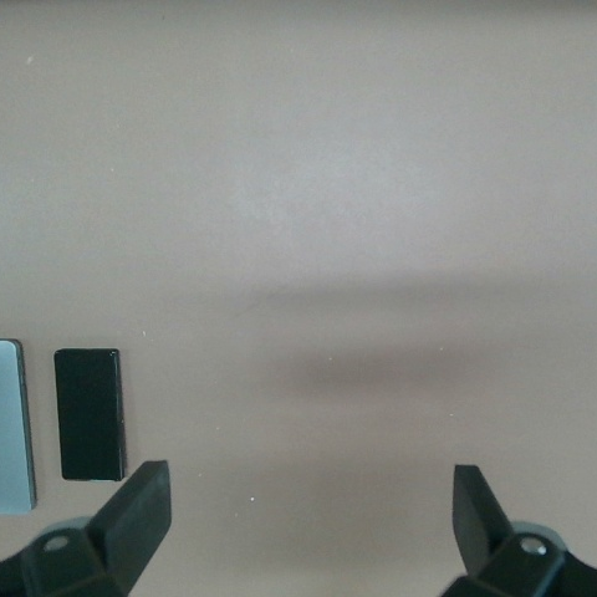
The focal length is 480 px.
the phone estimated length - 156 mm.
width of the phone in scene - 75 mm.
